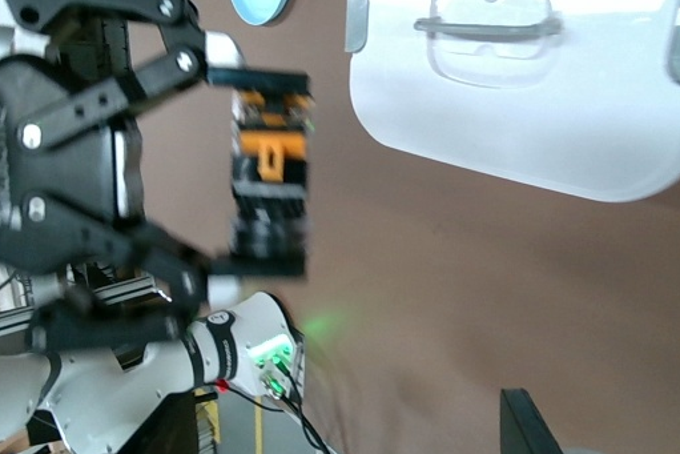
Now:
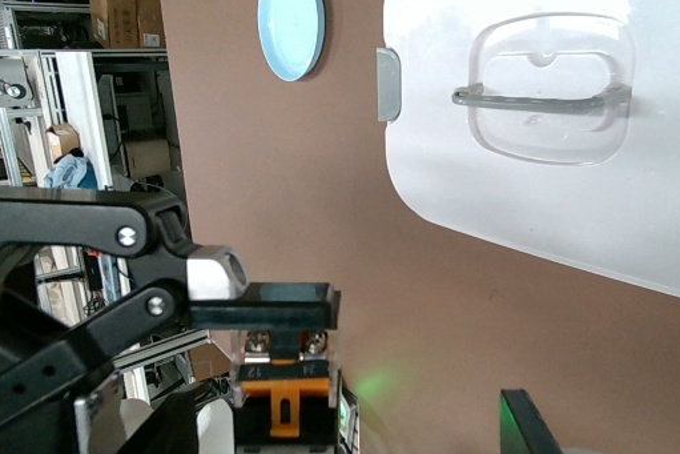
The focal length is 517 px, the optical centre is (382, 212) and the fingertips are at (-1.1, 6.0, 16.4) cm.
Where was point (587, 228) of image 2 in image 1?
[521, 143]
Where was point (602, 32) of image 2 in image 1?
out of view
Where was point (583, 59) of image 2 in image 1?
out of view
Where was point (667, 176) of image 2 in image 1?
[587, 95]
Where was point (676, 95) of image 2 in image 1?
[596, 26]
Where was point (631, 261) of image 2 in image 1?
[556, 170]
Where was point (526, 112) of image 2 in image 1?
[476, 42]
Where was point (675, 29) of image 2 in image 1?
out of view
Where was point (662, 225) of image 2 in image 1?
[582, 137]
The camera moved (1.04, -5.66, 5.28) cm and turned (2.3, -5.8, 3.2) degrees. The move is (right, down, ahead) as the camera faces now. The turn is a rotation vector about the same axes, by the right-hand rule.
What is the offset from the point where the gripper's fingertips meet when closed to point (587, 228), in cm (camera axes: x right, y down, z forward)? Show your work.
Same point in image 1: (521, 143)
Lens distortion: small
With the camera's turn undone = (521, 143) rotated by (-2.3, 5.8, -3.2) degrees = (574, 153)
Disparity in y = 153 - 228 = -75 px
Pixels from centre = 153 - 212 = -59 px
Depth = (focal length × move down - pixels from centre × move ahead) / disparity = (517 × (-5.66) - (-59) × 5.28) / (-75) = (-2926.22 - (-311.52)) / (-75) = -2614.7 / (-75) = 34.9 cm
Right of the camera = (x - centre x) × depth / focal length = (587 - 382) × 34.9 / 517 = 13.8 cm
Down from the camera = (y - centre y) × depth / focal length = (228 - 212) × 34.9 / 517 = 1.1 cm
From the fingertips = (right, down, depth) - fingertips = (13.8, 1.1, 34.9) - (-1.1, 6.0, 16.4) = (14.9, -4.9, 18.5) cm
Between the fingers? no
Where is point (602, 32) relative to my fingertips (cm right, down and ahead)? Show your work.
Same point in image 1: out of view, so can't triangulate
Estimated depth ≈ 30.9 cm
Right of the camera ≈ 13.3 cm
Down from the camera ≈ -10.9 cm
From the fingertips = (right, down, depth) - fingertips = (13.3, -10.9, 30.9) - (-1.1, 6.0, 16.4) = (14.4, -16.9, 14.5) cm
Between the fingers? no
